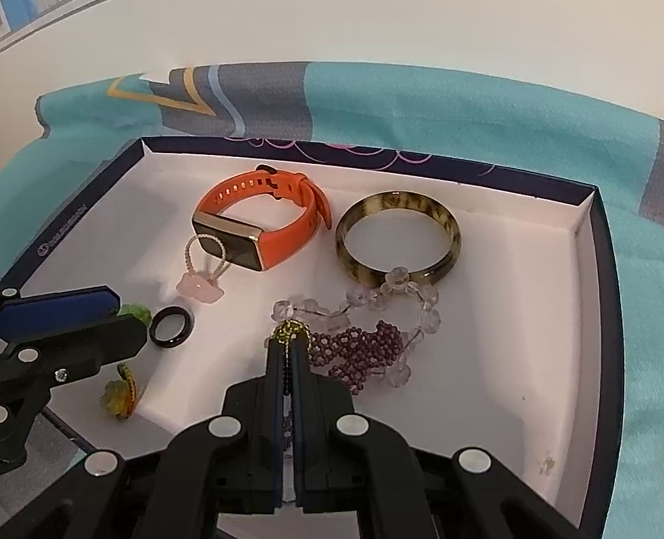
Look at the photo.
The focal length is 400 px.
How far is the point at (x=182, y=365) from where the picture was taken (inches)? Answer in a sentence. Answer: The point at (x=182, y=365) sits 6.4 inches from the camera.
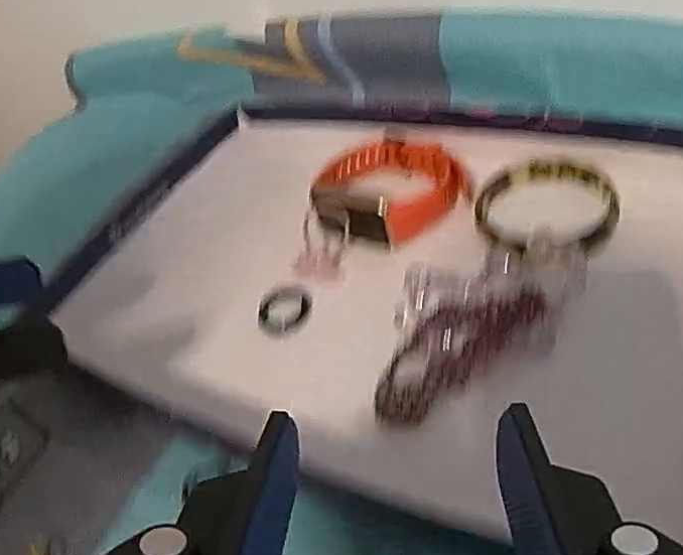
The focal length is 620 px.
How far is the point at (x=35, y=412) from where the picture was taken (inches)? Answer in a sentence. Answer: The point at (x=35, y=412) sits 10.3 inches from the camera.
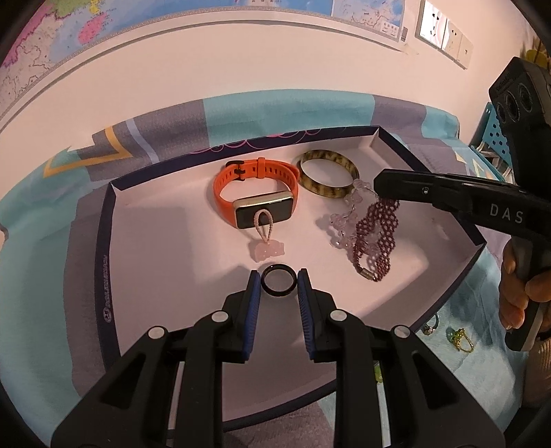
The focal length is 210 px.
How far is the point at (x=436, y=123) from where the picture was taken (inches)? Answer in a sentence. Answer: The point at (x=436, y=123) sits 13.7 inches from the camera.
